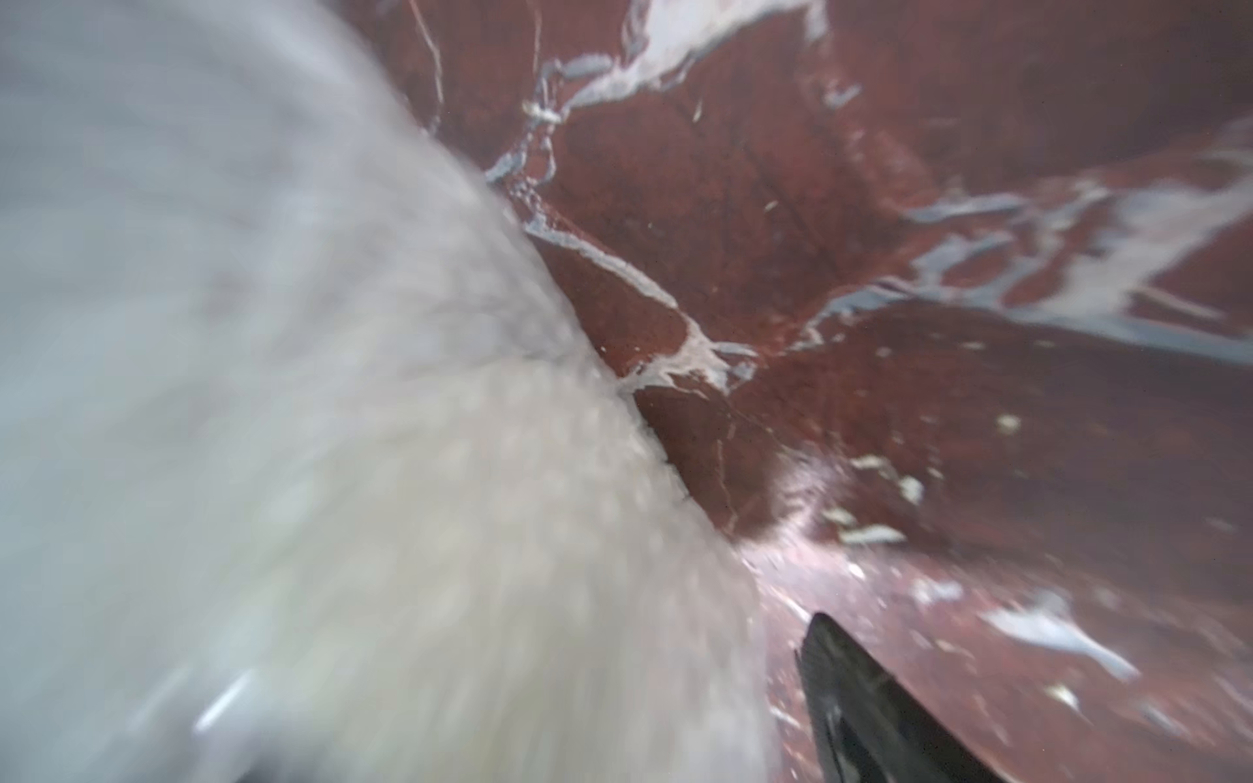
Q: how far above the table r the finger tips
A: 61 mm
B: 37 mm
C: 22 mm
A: B: 37 mm
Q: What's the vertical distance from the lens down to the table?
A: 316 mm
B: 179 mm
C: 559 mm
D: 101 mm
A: D: 101 mm
